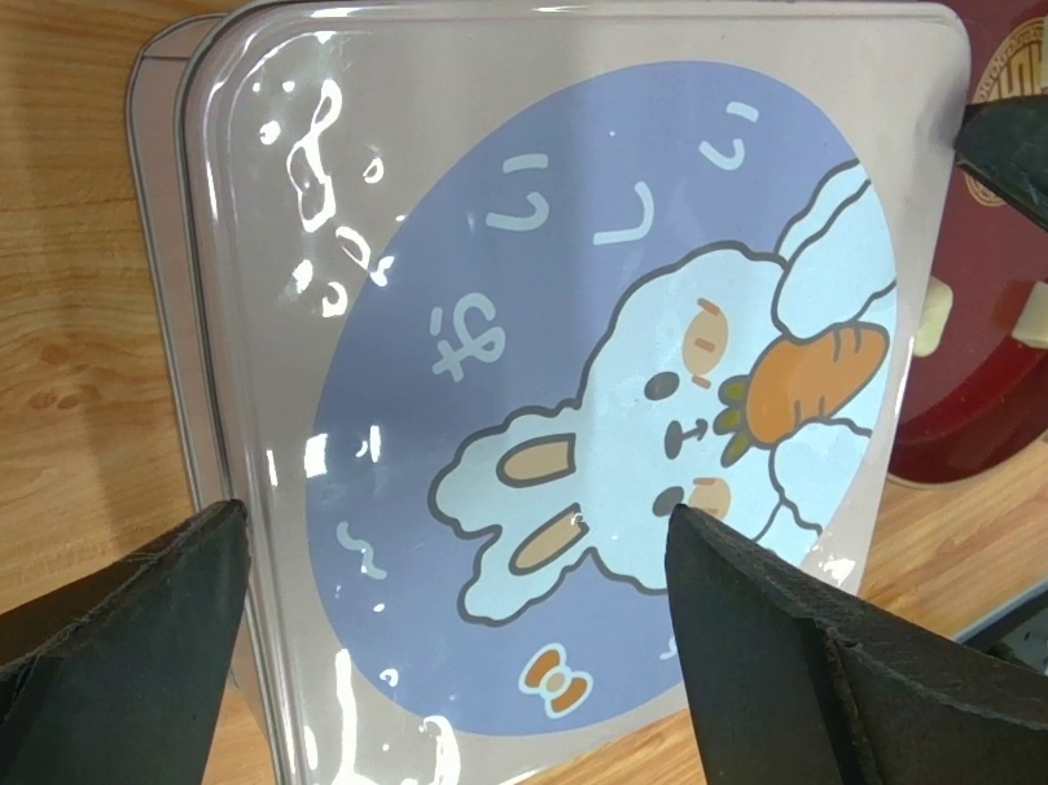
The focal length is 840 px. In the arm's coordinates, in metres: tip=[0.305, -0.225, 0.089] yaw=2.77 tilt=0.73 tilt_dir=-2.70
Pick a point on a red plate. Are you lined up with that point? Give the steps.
Red plate: pixel (992, 390)
Where the gripper would land if it went straight down: (412, 492)
Error right in the image ≈ 0.350 m
Error up in the image ≈ -0.059 m, ignoring height (the point only appears above the landing spot because of the viewpoint)
Image right, in the arm's axes = (cos(yaw), sin(yaw)) = (cos(2.77), sin(2.77)) = (-0.932, 0.363)
Image up, in the arm's axes = (-sin(yaw), cos(yaw)) = (-0.363, -0.932)
Move = error right * image right + error up * image up = 0.350 * (-0.932, 0.363) + (-0.059) * (-0.363, -0.932) = (-0.305, 0.182) m
New position = tip + move = (0.305, -0.225) + (-0.305, 0.182) = (0.000, -0.043) m
Distance to move = sqrt((-0.305)^2 + 0.182^2) = 0.355 m
Lined up (within 0.02 m)? 0.355 >= 0.02, so no
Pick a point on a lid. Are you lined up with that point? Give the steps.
Lid: pixel (543, 293)
Where the gripper would land if it went straight down: (412, 492)
Error right in the image ≈ 0.029 m
Error up in the image ≈ 0.036 m
Image right, in the arm's axes = (cos(yaw), sin(yaw)) = (cos(2.77), sin(2.77)) = (-0.932, 0.363)
Image up, in the arm's axes = (-sin(yaw), cos(yaw)) = (-0.363, -0.932)
Move = error right * image right + error up * image up = 0.029 * (-0.932, 0.363) + 0.036 * (-0.363, -0.932) = (-0.040, -0.023) m
New position = tip + move = (0.305, -0.225) + (-0.040, -0.023) = (0.265, -0.248) m
Distance to move = sqrt((-0.040)^2 + (-0.023)^2) = 0.046 m
Lined up (within 0.02 m)? 0.046 >= 0.02, so no
